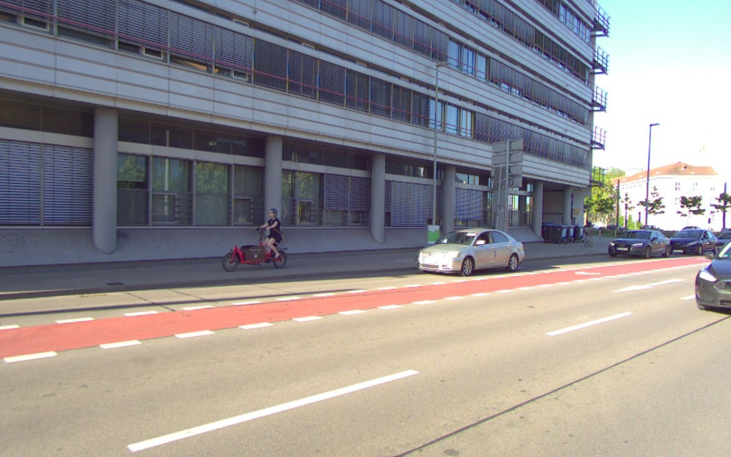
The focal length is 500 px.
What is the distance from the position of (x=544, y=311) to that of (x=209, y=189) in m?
12.0

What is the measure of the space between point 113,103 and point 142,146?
1806mm

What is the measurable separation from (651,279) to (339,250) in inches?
422

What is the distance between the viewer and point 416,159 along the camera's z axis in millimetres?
25720

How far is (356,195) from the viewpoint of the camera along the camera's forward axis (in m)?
22.2

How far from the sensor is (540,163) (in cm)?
3410

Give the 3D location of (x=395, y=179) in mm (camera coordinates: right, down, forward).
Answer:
(1419, -2259, 24292)

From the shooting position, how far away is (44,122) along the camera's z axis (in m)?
13.1

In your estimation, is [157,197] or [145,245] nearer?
[145,245]

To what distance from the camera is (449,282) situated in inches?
535

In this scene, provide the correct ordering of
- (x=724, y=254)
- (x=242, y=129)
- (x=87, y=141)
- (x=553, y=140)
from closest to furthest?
(x=724, y=254) < (x=87, y=141) < (x=242, y=129) < (x=553, y=140)

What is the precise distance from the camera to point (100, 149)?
13.5 metres

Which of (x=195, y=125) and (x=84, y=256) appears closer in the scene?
(x=84, y=256)

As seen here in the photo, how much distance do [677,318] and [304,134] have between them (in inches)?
518

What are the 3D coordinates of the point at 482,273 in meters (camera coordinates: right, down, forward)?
(3.71, 1.37, 16.30)

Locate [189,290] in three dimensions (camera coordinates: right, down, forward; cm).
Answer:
(-402, 135, 1125)

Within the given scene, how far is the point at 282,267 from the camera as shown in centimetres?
1525

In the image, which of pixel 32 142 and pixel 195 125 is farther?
pixel 195 125

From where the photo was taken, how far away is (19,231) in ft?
41.0

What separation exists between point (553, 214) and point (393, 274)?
35.6 m

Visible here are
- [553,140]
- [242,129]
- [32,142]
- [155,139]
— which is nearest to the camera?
[32,142]

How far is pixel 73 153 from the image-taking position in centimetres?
1348

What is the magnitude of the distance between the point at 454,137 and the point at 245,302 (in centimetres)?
1873
